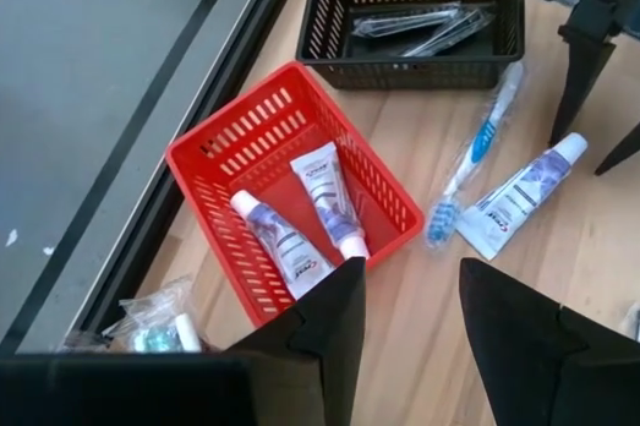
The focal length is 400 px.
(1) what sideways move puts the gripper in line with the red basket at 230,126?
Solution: Approximately 11.5 centimetres to the left.
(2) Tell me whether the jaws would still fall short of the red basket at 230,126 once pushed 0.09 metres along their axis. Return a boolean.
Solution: True
